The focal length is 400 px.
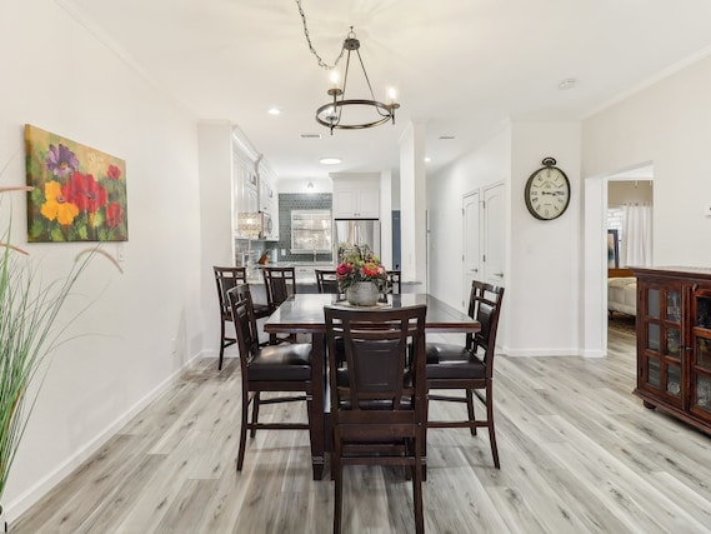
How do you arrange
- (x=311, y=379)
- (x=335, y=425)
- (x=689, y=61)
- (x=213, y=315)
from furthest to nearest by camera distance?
1. (x=213, y=315)
2. (x=689, y=61)
3. (x=311, y=379)
4. (x=335, y=425)

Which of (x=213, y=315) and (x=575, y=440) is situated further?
(x=213, y=315)

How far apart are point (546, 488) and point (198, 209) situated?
13.0 ft

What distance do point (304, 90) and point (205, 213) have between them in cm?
178

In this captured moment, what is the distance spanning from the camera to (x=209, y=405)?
321 centimetres

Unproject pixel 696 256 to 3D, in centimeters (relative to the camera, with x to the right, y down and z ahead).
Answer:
(259, -8, 319)

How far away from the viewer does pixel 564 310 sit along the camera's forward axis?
15.3 feet

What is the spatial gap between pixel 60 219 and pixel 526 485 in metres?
2.88

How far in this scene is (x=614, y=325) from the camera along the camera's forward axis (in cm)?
657

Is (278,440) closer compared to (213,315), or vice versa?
(278,440)

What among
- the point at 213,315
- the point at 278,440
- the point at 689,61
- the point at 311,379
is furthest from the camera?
the point at 213,315

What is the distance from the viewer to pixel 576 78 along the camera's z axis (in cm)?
349

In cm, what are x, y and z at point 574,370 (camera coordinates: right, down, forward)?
(219, 104, 418)

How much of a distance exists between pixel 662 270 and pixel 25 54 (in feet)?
13.5

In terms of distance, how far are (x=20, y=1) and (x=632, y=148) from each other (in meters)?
4.61

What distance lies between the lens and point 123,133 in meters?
2.83

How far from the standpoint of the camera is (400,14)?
2449 millimetres

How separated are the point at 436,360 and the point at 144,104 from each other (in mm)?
2930

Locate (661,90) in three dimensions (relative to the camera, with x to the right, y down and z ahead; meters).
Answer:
(2.56, -1.48, 3.50)

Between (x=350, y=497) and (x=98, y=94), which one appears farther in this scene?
(x=98, y=94)

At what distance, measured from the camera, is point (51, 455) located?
81.8 inches

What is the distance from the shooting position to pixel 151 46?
9.02ft

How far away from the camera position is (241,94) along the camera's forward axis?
362cm
